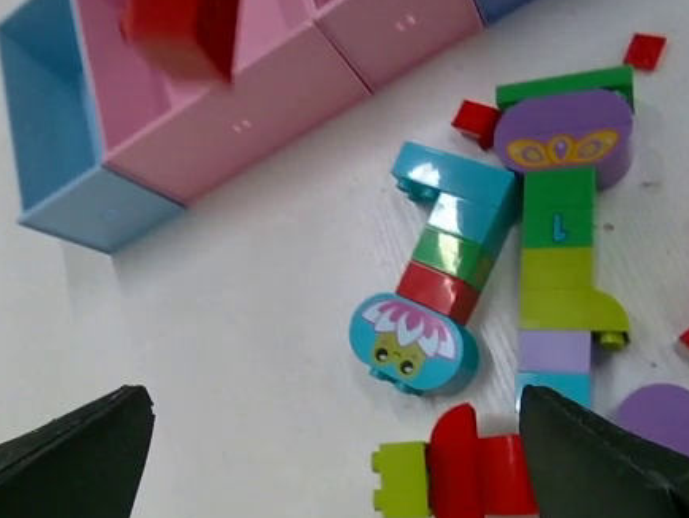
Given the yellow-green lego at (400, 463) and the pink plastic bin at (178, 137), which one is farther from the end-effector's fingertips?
The pink plastic bin.
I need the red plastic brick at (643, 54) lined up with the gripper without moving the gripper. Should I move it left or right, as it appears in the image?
Left.
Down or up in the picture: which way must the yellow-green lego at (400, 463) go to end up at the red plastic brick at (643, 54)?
Up.
